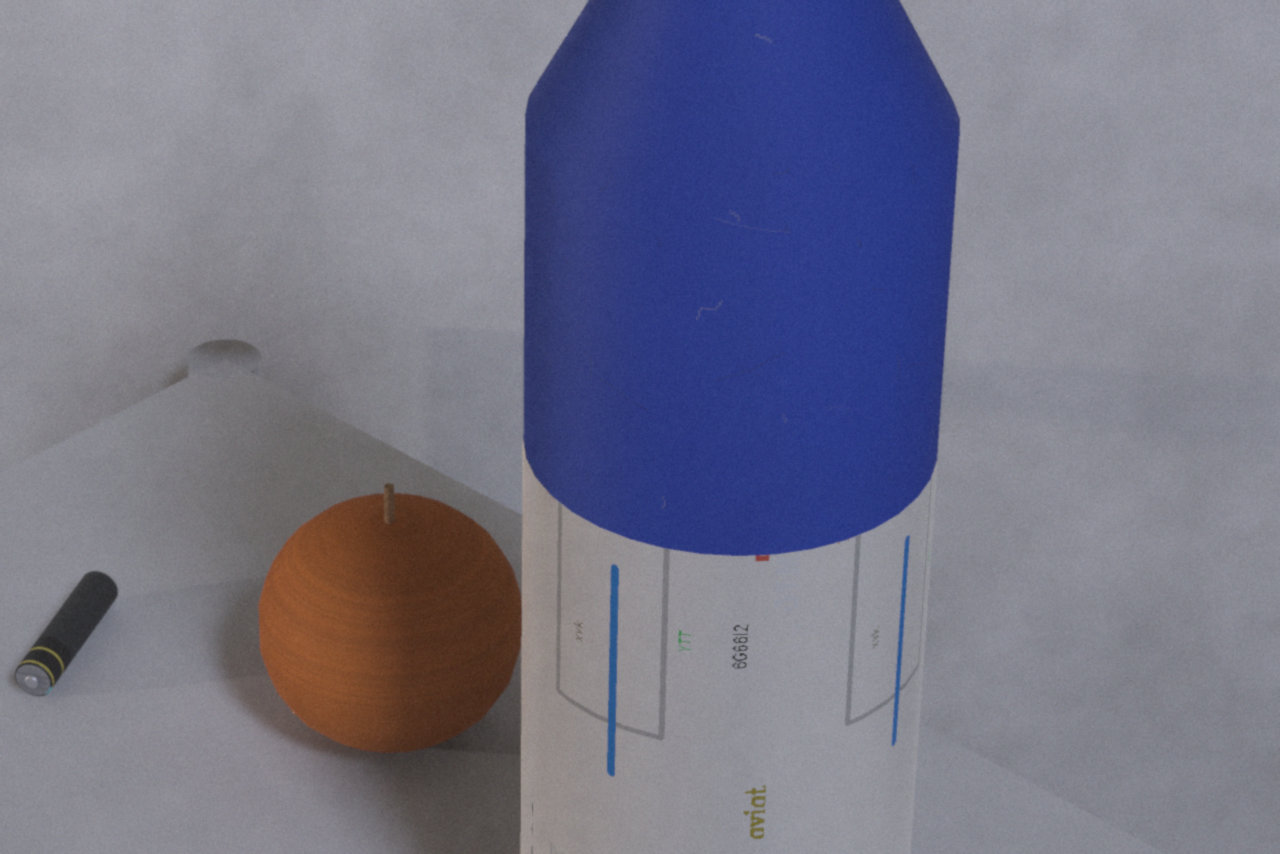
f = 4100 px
(1) Estimate the camera's range to the battery @ (66,633).
(a) 1.057 metres
(b) 0.546 metres
(c) 0.282 metres
Solution: (a)
(2) i need the depth for the spot at (135,9)
(a) 0.776 metres
(b) 0.349 metres
(c) 1.156 metres
(d) 0.520 metres
Solution: (c)
(3) Estimate depth: the spot at (440,511).
(a) 0.323 metres
(b) 1.019 metres
(c) 0.574 metres
Solution: (b)
(4) Let me know the depth of the spot at (408,750).
(a) 1.548 metres
(b) 1.020 metres
Solution: (b)
(5) Estimate depth: the spot at (12,826).
(a) 0.513 metres
(b) 0.262 metres
(c) 1.004 metres
Solution: (c)
